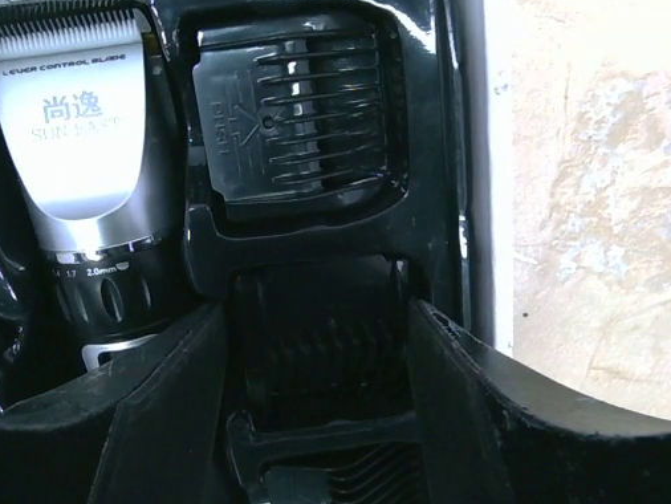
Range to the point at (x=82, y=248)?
12.8 cm.
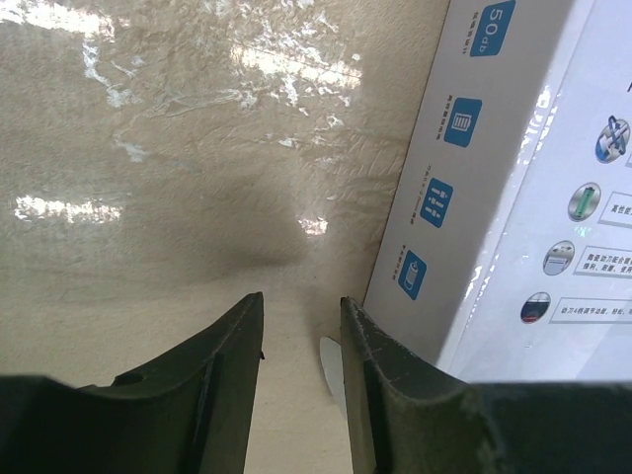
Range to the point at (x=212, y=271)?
16.0 cm.
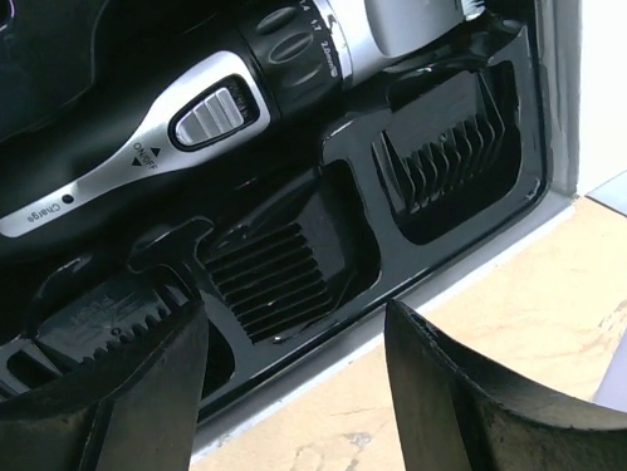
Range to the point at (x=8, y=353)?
13.2 cm.
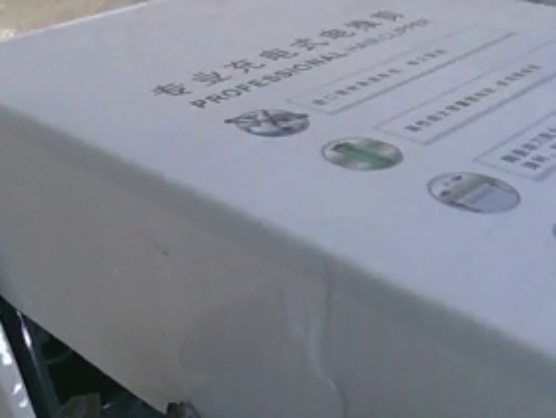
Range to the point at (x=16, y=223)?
16.6 cm.
